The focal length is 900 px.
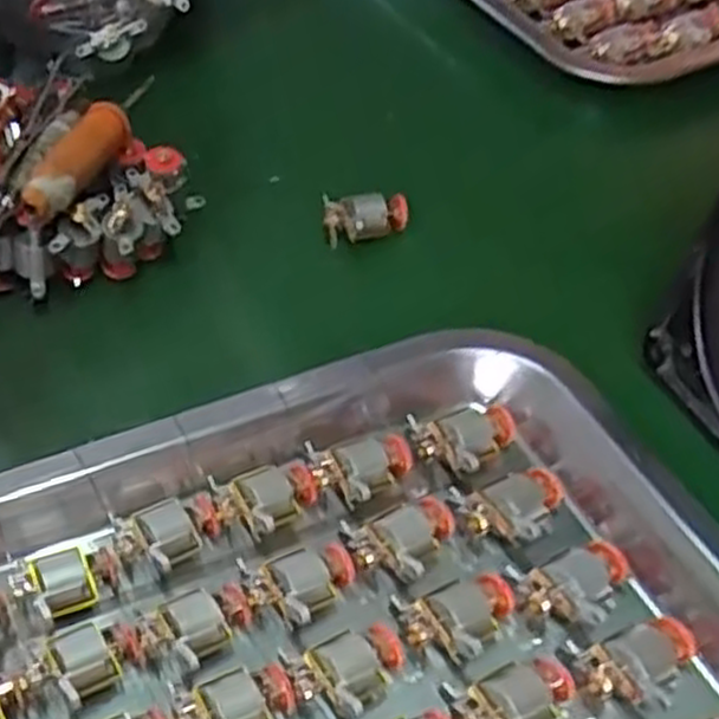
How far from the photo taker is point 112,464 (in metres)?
0.284

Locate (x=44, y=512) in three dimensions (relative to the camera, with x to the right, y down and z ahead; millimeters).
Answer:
(-101, 49, 273)

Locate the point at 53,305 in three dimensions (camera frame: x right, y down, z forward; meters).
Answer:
(-0.124, -0.021, 0.357)

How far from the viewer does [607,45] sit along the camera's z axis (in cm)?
49.0

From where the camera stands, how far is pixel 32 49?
1.493 feet

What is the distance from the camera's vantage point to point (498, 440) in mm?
317

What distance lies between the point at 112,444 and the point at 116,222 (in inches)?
3.94

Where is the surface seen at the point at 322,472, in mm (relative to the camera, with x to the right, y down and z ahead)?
(-13, 38, 295)

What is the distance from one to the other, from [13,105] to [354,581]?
0.243 meters

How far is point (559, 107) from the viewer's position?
0.475m

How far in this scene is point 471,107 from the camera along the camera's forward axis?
47.2cm

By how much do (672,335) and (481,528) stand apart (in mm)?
105

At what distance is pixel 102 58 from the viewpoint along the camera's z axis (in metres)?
0.452

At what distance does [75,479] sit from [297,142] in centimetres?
22.0

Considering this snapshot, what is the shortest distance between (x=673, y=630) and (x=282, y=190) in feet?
0.813

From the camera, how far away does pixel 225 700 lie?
23.5 cm

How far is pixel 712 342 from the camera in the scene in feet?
1.083
